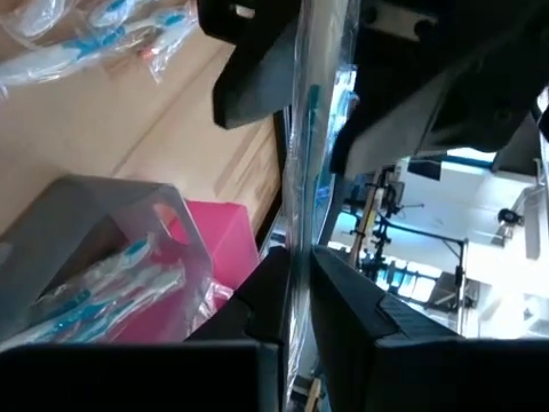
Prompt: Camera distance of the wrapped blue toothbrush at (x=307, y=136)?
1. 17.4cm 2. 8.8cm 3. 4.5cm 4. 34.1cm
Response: 2.

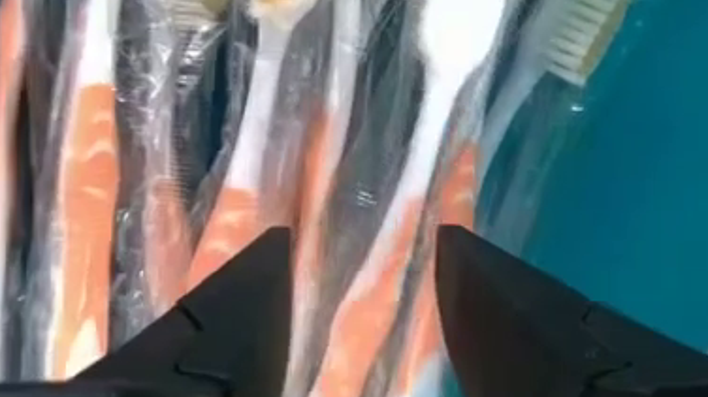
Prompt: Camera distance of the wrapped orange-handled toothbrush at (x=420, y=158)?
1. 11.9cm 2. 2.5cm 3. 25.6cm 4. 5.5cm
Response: 1.

